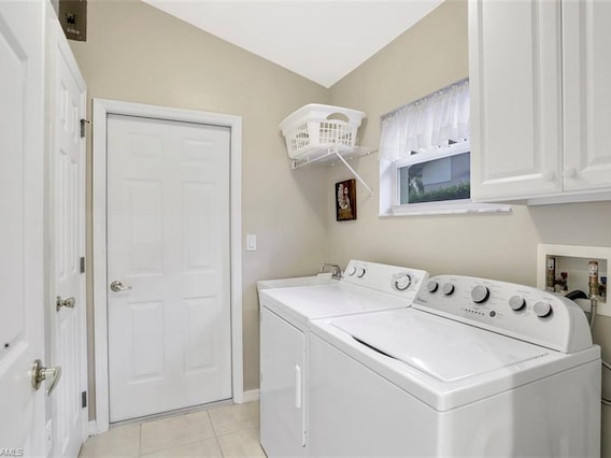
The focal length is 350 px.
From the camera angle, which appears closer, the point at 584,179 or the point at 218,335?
the point at 584,179

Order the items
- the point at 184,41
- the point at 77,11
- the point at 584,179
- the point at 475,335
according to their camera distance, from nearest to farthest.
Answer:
the point at 584,179, the point at 475,335, the point at 77,11, the point at 184,41

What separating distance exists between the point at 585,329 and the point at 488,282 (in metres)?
0.33

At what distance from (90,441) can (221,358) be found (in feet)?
2.79

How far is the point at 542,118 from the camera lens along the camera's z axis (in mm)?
977

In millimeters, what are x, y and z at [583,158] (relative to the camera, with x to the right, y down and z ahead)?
(734, -186, 889)

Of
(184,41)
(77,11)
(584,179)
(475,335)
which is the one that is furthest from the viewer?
(184,41)

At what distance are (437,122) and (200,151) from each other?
5.17 feet

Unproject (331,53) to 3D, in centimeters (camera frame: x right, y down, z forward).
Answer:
(18, -118, 233)

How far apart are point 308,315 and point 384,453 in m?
0.58

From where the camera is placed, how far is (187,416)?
2386mm

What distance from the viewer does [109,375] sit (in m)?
2.26

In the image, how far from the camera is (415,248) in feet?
6.26

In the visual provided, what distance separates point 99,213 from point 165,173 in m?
0.46

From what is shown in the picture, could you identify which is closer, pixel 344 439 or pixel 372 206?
pixel 344 439

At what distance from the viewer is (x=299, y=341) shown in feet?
4.87

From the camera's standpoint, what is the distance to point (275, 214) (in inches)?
104

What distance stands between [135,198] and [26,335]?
1619 millimetres

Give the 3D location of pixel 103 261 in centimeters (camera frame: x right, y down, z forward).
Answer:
(-124, 20, 220)

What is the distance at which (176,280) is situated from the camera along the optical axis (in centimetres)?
241

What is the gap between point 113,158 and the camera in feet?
7.39

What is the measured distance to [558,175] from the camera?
0.95 metres

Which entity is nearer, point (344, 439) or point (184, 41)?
point (344, 439)
